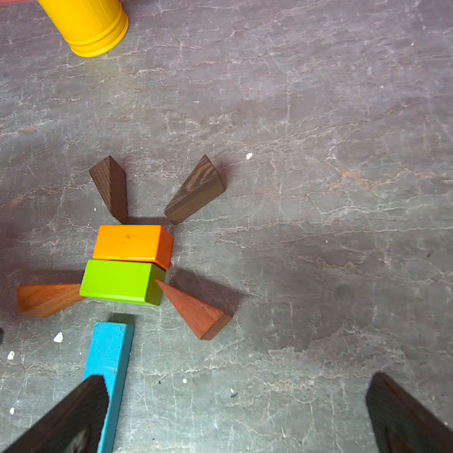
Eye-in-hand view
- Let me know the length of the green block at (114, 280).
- Around 65 millimeters.
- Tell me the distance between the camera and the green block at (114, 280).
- Around 227 millimeters.
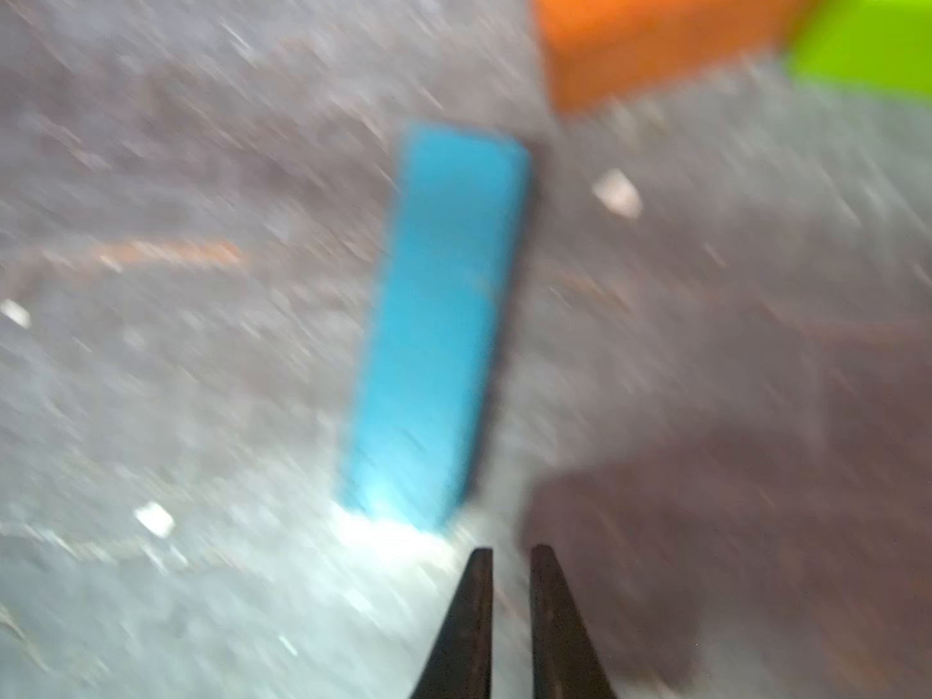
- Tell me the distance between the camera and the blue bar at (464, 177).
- Around 104 millimeters.
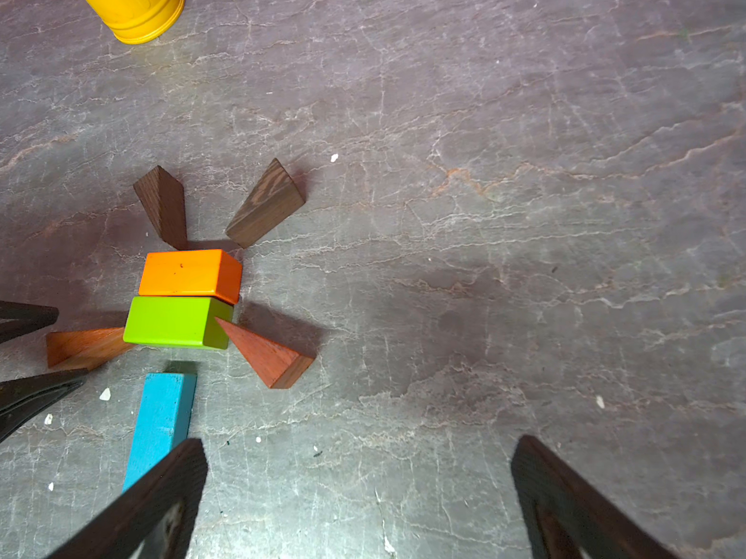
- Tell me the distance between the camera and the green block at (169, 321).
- Around 214 millimeters.
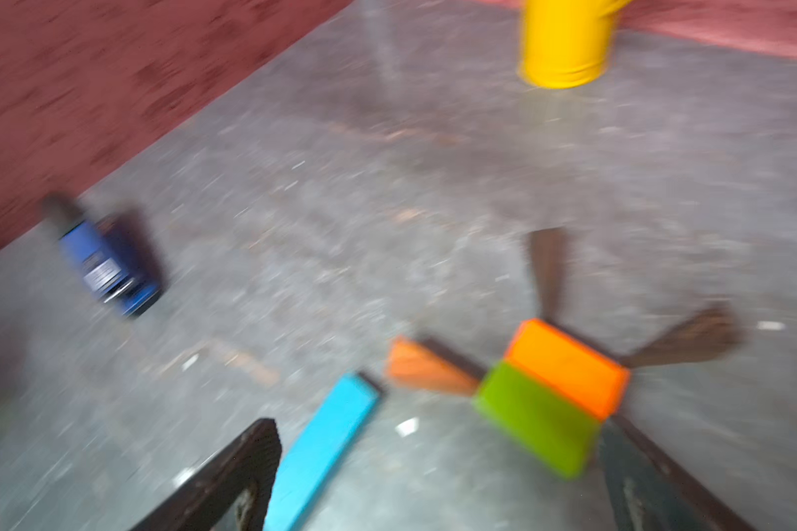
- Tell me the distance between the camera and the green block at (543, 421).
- Around 183 millimeters.
